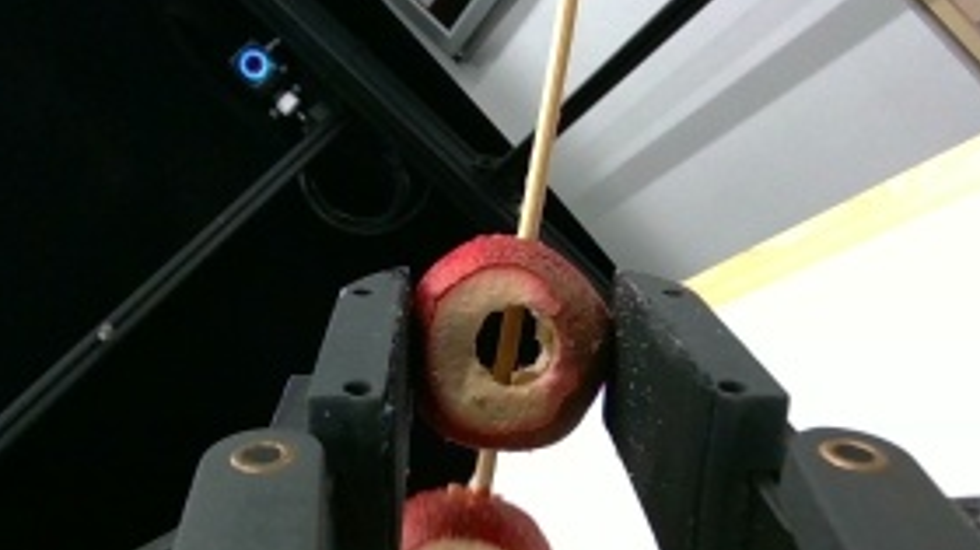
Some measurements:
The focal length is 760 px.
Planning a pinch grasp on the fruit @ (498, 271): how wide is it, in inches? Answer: 1.0 inches
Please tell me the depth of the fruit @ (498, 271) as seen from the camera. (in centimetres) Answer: 10.6 centimetres
